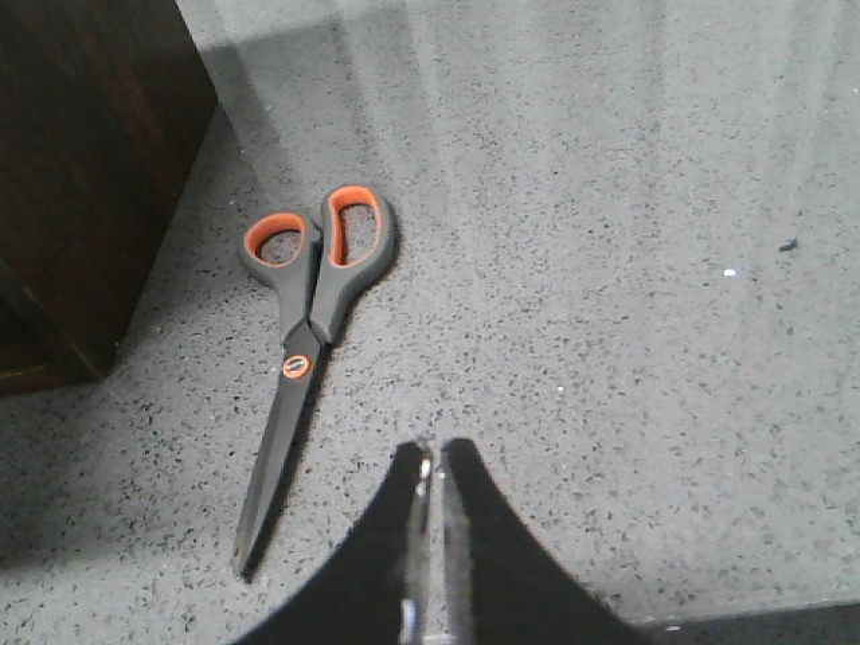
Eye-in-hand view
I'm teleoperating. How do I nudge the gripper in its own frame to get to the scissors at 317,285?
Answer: 5.0 centimeters left / 2.2 centimeters down / 17.9 centimeters forward
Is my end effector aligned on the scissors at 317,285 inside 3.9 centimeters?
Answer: no
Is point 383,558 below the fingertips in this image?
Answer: yes
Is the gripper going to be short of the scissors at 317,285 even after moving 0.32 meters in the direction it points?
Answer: no
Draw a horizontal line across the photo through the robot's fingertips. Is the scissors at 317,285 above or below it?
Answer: above
